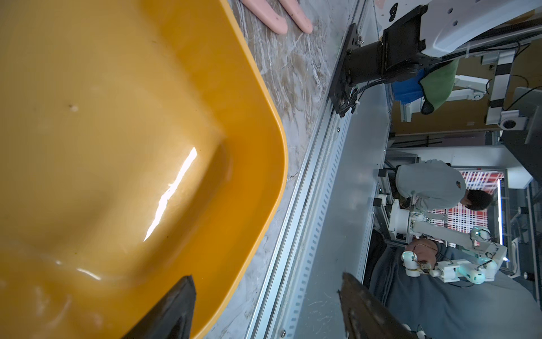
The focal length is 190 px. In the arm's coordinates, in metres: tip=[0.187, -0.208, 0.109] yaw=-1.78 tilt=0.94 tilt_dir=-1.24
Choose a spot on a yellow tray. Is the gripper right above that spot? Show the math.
Yellow tray: at (144, 156)
Where the gripper would land: (184, 240)
Gap right in the picture ≈ -0.026 m
Gap up in the picture ≈ 0.062 m
Picture right, in the arm's axes = (cos(yaw), sin(yaw)) = (cos(-1.78), sin(-1.78)) = (-0.208, -0.978)
Picture up, in the arm's axes = (-sin(yaw), cos(yaw)) = (0.978, -0.208)
Move = gap right × picture right + gap up × picture up = -0.026 × (-0.208, -0.978) + 0.062 × (0.978, -0.208) = (0.066, 0.013) m
New position = tip + move = (0.187, -0.208) + (0.066, 0.013) = (0.253, -0.195) m
Length of the move = √(0.066² + 0.013²) = 0.067 m
Lined up (within 0.02 m)? 0.067 ≥ 0.02, so no
